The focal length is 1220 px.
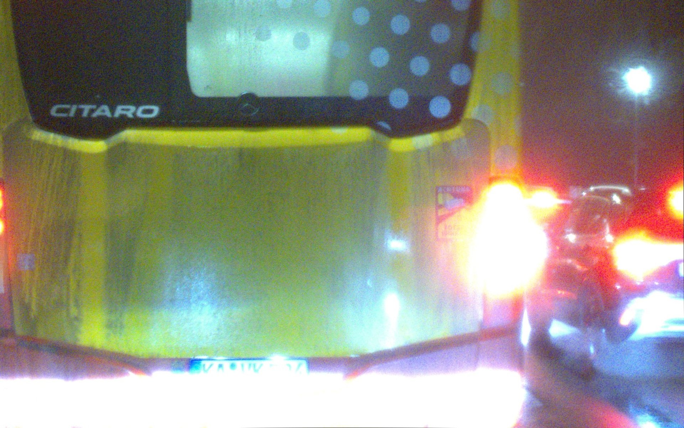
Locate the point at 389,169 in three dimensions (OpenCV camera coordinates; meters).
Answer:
(0.22, -0.18, 5.39)

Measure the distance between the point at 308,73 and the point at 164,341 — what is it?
1333 mm

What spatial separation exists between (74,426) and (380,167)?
1757 millimetres

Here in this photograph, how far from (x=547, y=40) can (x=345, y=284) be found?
4.56 feet

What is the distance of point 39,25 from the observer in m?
5.36

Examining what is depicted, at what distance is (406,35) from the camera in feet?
17.8

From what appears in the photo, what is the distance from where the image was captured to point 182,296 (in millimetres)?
5373

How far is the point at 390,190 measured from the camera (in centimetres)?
536

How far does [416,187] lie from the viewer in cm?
541

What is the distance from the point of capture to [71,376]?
537 centimetres

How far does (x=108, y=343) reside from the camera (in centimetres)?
537

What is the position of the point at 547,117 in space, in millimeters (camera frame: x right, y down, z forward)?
(899, -394, 5295)

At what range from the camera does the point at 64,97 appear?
5294 mm

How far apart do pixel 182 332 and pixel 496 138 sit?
162cm

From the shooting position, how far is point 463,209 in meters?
5.39

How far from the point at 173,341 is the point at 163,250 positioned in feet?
1.31

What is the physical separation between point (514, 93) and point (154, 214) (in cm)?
168

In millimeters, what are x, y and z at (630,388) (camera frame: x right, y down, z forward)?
(2380, 1450, 9982)
